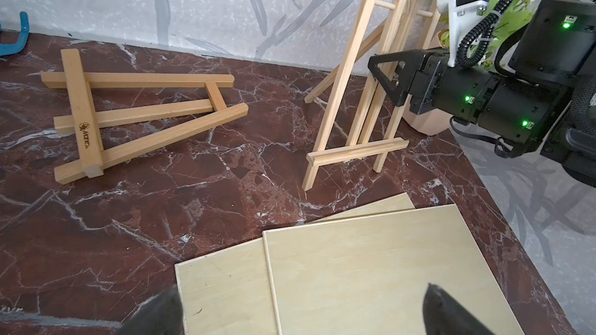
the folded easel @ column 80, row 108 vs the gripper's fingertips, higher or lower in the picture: Higher.
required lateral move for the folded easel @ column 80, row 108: Left.
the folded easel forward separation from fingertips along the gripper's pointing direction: 10 in.
